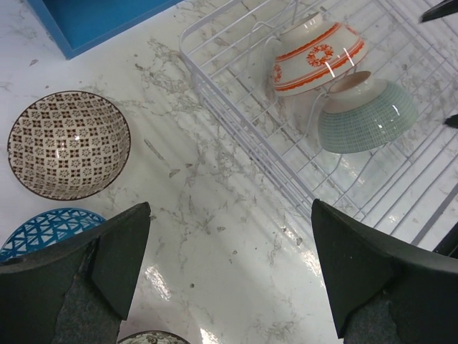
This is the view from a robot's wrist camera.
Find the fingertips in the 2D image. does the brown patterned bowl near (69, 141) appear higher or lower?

higher

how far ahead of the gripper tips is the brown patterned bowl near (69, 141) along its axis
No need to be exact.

0.16 m

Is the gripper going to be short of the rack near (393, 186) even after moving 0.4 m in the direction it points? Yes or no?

no

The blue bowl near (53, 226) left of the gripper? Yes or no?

yes

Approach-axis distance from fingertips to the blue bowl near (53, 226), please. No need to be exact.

0.06 m

